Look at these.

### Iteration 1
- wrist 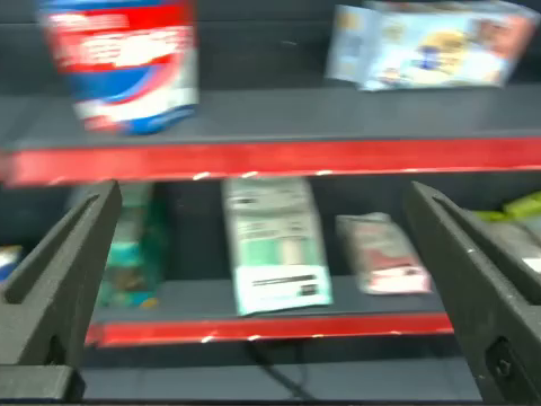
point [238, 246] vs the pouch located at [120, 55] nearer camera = The pouch located at [120, 55].
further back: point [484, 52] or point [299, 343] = Point [299, 343].
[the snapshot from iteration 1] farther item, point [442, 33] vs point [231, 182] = Point [231, 182].

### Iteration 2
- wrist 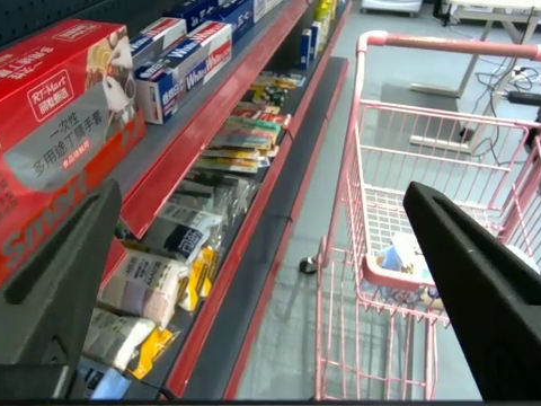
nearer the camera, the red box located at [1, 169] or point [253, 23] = The red box located at [1, 169].

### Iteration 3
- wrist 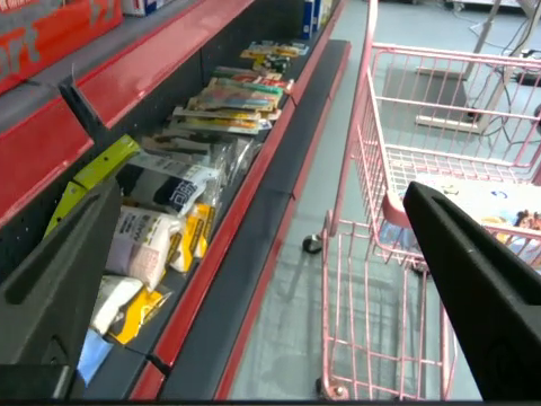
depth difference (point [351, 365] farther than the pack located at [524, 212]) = 52.5 cm.

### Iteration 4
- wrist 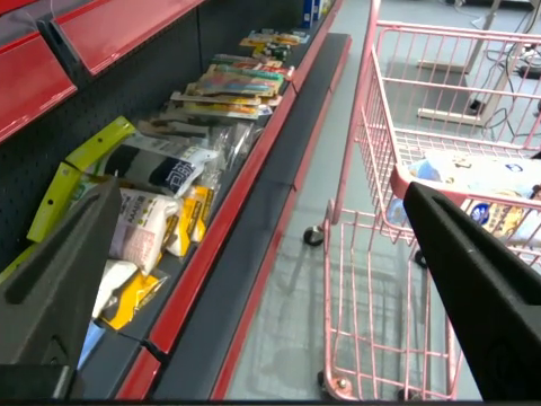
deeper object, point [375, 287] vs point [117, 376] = Point [375, 287].
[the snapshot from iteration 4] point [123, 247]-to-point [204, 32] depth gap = 58.5 cm.
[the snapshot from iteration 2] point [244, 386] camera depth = 109.6 cm.
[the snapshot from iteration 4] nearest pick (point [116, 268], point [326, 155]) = Point [116, 268].
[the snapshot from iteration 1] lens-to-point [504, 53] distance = 54.1 cm.
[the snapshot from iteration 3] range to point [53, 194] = 66.0 cm.
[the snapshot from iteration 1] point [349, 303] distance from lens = 74.9 cm.
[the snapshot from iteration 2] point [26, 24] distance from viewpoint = 53.8 cm.
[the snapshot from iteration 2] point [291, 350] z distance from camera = 119.6 cm.
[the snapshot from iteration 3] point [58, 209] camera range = 62.5 cm.
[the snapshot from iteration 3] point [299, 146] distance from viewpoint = 158.0 cm.
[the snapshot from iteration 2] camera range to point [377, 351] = 122.5 cm.
